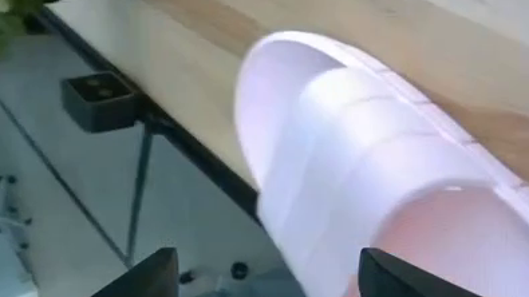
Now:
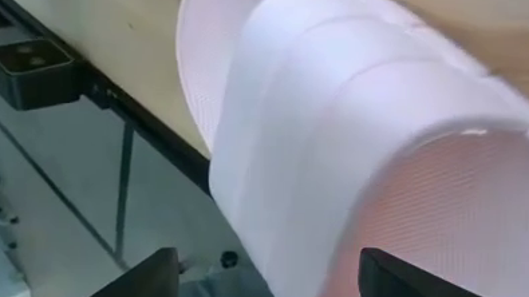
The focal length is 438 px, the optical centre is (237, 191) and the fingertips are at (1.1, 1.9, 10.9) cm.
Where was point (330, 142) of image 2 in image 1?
[356, 190]
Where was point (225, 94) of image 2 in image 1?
[277, 146]
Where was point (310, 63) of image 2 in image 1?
[345, 132]
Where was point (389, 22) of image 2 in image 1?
[403, 102]
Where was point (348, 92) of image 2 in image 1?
[370, 157]
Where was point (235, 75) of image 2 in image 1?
[286, 134]
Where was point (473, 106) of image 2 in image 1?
[453, 171]
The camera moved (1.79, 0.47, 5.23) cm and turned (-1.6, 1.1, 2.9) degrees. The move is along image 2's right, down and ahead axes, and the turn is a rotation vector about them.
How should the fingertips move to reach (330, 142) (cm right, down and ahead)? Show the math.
In image 1: (356, 190)
Lens distortion: small
With the camera's turn undone = (356, 190) rotated by (1.6, -1.1, -2.9) degrees = (347, 172)
Parallax in y = 172 - 142 = 30 px
Pixels from centre = 172 - 191 = -19 px
Depth = (focal length * move down - pixels from centre * move ahead) / parallax = (438 * 0.47 - (-19) * 5.23) / 30 = (205.86 - (-99.37)) / 30 = 305.23 / 30 = 10.2 cm
Right of the camera = (x - centre x) * depth / focal length = (330 - 237) * 10.2 / 438 = 2.2 cm
Down from the camera = (y - centre y) * depth / focal length = (142 - 191) * 10.2 / 438 = -1.1 cm
Offset = (right, down, depth) - fingertips = (2.2, -1.1, 10.2) - (1.1, 1.9, 10.9) = (1.1, -3.0, -0.7) cm
Between the fingers? no
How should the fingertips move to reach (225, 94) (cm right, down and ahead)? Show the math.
In image 1: (277, 146)
Lens distortion: small
With the camera's turn undone = (277, 146) rotated by (1.6, -1.1, -2.9) degrees = (266, 132)
Parallax in x = 266 - 225 = 41 px
Pixels from centre = 266 - 237 = 29 px
Depth = (focal length * move right - pixels from centre * move ahead) / parallax = (438 * 1.79 - 29 * 5.23) / 41 = (784.02 - 151.67) / 41 = 632.35 / 41 = 15.4 cm
Right of the camera = (x - centre x) * depth / focal length = (225 - 237) * 15.4 / 438 = -0.4 cm
Down from the camera = (y - centre y) * depth / focal length = (94 - 191) * 15.4 / 438 = -3.4 cm
Offset = (right, down, depth) - fingertips = (-0.4, -3.4, 15.4) - (1.1, 1.9, 10.9) = (-1.5, -5.3, 4.5) cm
Between the fingers? no
